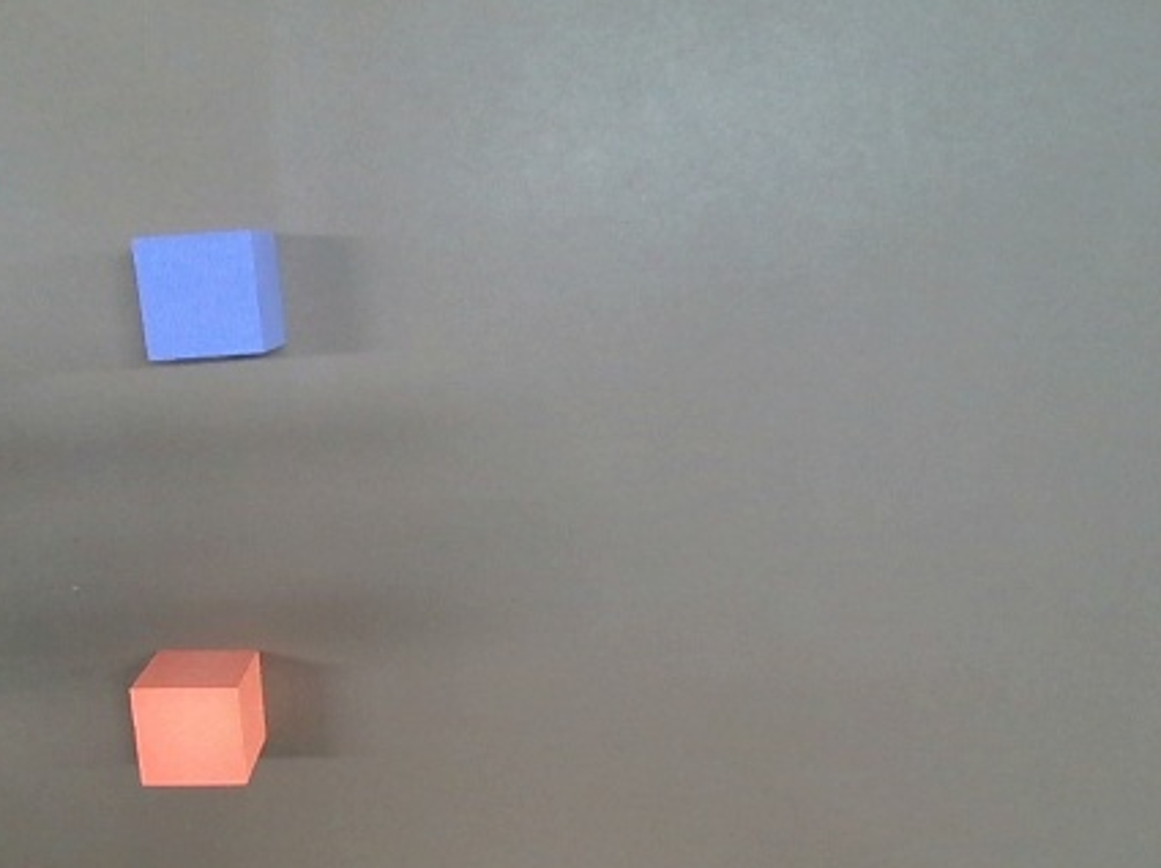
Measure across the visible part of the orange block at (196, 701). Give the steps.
Physical size: about 7.8 cm
Endpoints: (196, 651), (196, 784)
Size in pixels = 784 - 651 = 133 px
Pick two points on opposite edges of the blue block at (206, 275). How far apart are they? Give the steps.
Physical size: about 5.9 cm
Endpoints: (203, 232), (214, 355)
Size in pixels = sqrt((214 - 203)^2 + (355 - 232)^2) = 123 px
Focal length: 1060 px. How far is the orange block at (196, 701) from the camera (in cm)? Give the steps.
Depth = focal length * physical size / size in pixels = 1060 * 7.8 / 133 = 62.2 cm
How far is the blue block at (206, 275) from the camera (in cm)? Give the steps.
Depth = focal length * physical size / size in pixels = 1060 * 5.9 / 123 = 50.8 cm
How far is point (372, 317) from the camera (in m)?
0.579
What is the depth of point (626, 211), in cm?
55.7
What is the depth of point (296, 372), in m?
0.590
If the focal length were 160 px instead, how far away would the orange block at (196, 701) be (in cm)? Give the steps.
Depth = focal length * physical size / size in pixels = 160 * 7.8 / 133 = 9.4 cm
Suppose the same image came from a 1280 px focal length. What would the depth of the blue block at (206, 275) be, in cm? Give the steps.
Depth = focal length * physical size / size in pixels = 1280 * 5.9 / 123 = 61.4 cm
